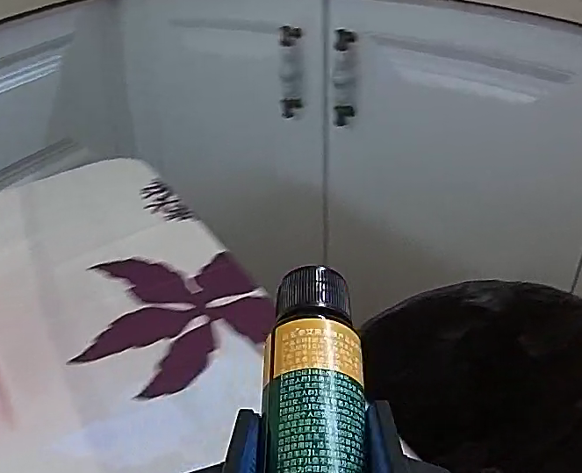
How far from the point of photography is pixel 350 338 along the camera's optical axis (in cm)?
12.3

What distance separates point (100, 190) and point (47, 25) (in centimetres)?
47.6

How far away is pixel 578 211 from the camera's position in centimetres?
51.1

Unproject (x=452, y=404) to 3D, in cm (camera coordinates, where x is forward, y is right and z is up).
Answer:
(40.7, 13.1, -13.5)

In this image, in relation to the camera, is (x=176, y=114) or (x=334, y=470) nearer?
(x=334, y=470)

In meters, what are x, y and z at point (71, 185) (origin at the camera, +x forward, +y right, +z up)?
(0.410, -0.177, 0.044)

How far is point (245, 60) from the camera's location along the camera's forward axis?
0.694m

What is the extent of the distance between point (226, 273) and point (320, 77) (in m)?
0.409

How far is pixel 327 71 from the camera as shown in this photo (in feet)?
2.053

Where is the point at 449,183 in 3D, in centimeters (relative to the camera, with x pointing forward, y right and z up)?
(59.9, 18.0, 6.2)

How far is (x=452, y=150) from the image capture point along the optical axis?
1.892 feet

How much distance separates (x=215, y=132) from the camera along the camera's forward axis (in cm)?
79.1

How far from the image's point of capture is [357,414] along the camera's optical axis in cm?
10.8

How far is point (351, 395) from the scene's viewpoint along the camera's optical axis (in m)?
0.110

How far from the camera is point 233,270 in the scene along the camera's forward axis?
29.8 cm

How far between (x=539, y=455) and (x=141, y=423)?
33.1 centimetres

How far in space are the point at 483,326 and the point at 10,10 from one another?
2.328 ft

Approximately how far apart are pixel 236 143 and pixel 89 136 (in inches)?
10.53

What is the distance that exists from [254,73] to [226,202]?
229mm

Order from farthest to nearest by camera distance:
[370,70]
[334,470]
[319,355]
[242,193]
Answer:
[242,193]
[370,70]
[319,355]
[334,470]

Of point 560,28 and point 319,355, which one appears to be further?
point 560,28

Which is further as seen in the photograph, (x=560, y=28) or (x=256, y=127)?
(x=256, y=127)

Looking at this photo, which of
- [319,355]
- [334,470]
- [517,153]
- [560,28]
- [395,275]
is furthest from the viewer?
[395,275]
